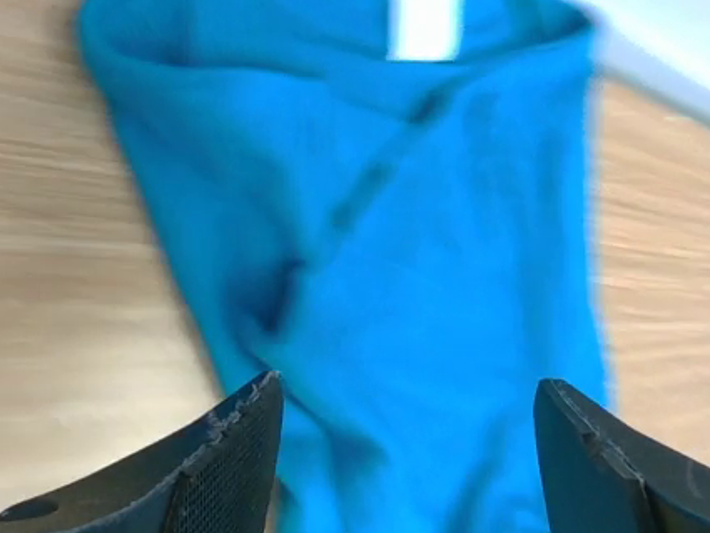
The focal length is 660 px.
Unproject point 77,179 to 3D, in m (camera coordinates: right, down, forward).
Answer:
(-0.074, -0.023, 0.187)

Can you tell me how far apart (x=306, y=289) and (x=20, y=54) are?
0.101 metres

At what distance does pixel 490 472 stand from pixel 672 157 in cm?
24.1

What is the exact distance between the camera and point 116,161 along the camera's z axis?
19.3 cm

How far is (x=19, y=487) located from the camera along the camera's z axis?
0.590 feet

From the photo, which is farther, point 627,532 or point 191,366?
point 191,366

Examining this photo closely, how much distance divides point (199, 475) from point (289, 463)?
131mm

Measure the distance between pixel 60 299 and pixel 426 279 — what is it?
130mm

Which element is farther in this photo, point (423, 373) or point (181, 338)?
point (423, 373)

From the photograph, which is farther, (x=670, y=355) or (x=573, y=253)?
(x=670, y=355)

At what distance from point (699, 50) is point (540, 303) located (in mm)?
206

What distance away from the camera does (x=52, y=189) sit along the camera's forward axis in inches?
7.22

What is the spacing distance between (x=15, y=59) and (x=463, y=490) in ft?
0.729

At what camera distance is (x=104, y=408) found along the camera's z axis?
7.58 inches

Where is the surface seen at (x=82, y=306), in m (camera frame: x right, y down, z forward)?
(-0.074, 0.011, 0.189)

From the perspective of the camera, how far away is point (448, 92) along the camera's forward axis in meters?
0.262

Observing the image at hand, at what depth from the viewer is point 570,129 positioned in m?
0.313

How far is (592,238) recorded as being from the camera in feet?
1.137

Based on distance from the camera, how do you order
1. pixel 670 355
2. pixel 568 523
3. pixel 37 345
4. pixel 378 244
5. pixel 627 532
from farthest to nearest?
pixel 670 355 > pixel 378 244 > pixel 37 345 > pixel 568 523 > pixel 627 532

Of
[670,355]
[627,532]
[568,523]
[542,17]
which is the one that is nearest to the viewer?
[627,532]

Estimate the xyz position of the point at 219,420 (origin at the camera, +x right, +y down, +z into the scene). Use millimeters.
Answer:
(-23, 27, 115)

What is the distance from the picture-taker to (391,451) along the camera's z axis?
246mm

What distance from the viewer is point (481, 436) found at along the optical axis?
284mm
